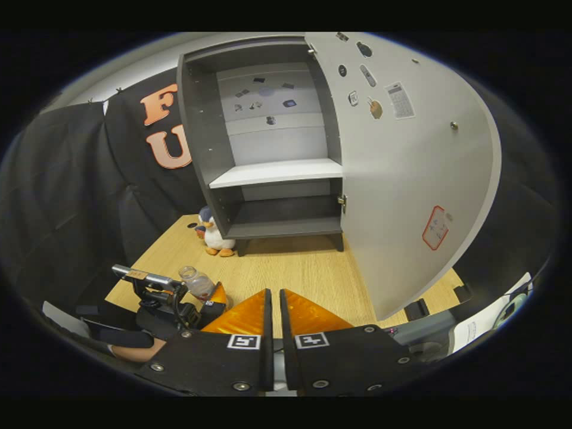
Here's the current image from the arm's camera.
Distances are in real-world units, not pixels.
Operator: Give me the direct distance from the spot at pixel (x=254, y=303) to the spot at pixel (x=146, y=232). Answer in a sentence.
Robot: A string stretched from the spot at pixel (x=254, y=303) to the spot at pixel (x=146, y=232) would measure 969 mm.
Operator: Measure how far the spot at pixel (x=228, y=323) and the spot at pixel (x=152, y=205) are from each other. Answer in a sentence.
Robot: Taking depth into account, the spot at pixel (x=228, y=323) and the spot at pixel (x=152, y=205) are 898 mm apart.
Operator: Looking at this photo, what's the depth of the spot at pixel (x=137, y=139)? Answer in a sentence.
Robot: The camera sees the spot at pixel (x=137, y=139) at a depth of 586 mm.
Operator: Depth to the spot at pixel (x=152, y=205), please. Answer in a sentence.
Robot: From where the picture was taken, the spot at pixel (x=152, y=205) is about 743 mm away.
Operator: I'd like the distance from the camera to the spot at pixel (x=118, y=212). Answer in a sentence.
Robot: The distance between the lens and the spot at pixel (x=118, y=212) is 686 mm.
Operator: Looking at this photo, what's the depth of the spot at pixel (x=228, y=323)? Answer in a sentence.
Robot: From the lens, the spot at pixel (x=228, y=323) is about 85 mm away.
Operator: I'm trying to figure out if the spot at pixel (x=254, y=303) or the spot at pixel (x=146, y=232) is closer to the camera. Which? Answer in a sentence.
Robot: From the camera's viewpoint, the closer of the spot at pixel (x=254, y=303) and the spot at pixel (x=146, y=232) is the spot at pixel (x=254, y=303).
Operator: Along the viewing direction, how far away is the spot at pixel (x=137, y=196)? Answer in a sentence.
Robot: The depth at the spot at pixel (x=137, y=196) is 695 mm.
